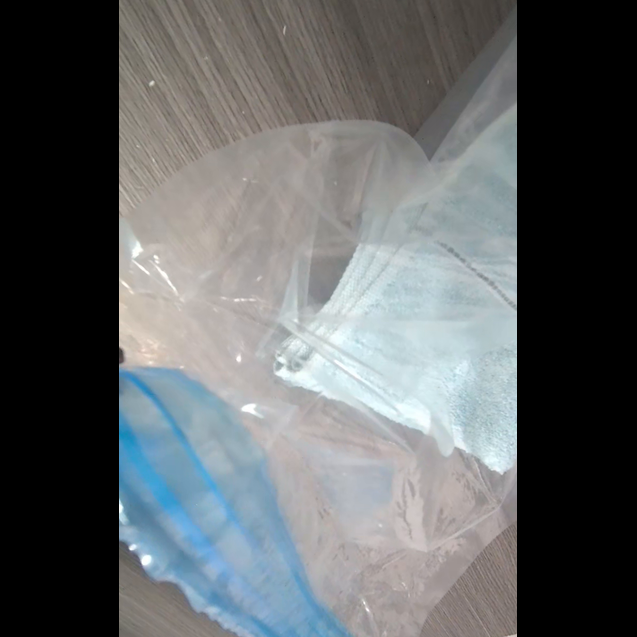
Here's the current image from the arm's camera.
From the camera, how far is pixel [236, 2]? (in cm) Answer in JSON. {"value_cm": 17.7}
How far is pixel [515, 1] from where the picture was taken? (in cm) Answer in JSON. {"value_cm": 18.3}
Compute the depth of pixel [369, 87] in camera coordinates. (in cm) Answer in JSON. {"value_cm": 19.1}
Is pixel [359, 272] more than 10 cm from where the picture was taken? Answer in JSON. {"value": true}
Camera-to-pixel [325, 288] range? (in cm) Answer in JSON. {"value_cm": 21.5}
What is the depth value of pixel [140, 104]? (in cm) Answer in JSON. {"value_cm": 18.8}
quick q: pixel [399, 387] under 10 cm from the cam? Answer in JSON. {"value": false}
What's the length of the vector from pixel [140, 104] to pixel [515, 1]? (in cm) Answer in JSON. {"value_cm": 16.8}
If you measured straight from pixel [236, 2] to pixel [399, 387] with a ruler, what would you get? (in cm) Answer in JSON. {"value_cm": 20.9}
